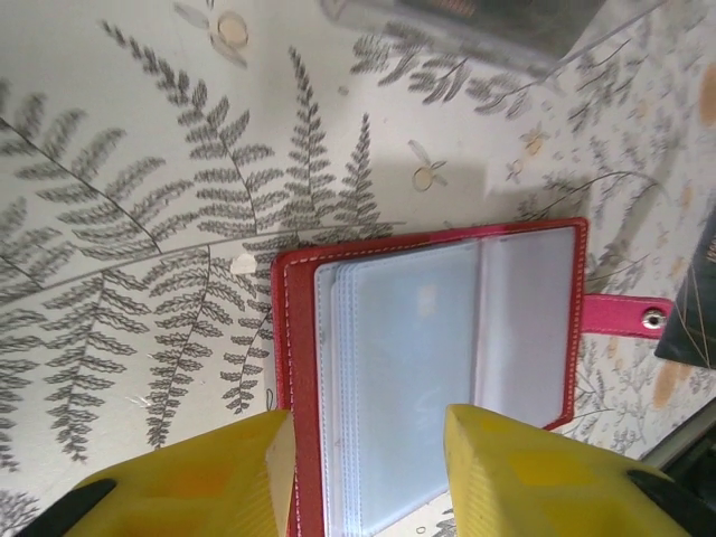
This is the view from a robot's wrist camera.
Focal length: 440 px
Work out how much farther the spot at pixel x=656, y=102 lies from the camera than the open wallet located at x=289, y=336 does. Give it in millimetres. No need to be exact.
about 116 millimeters
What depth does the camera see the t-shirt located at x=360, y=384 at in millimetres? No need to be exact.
I can't find the t-shirt in this picture.
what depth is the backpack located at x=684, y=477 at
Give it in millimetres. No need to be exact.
This image doesn't seem to have a backpack in it.
